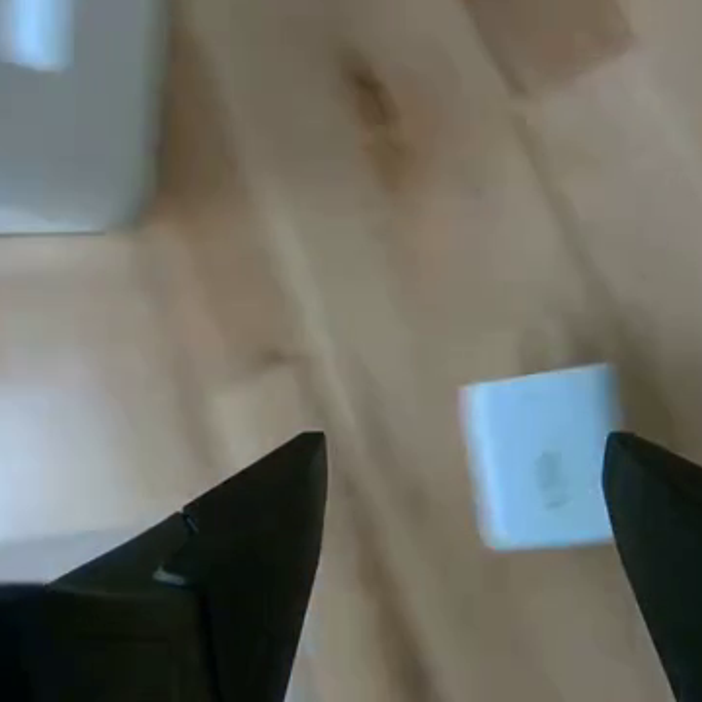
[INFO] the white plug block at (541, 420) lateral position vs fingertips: 20 millimetres right
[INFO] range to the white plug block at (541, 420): 163 millimetres
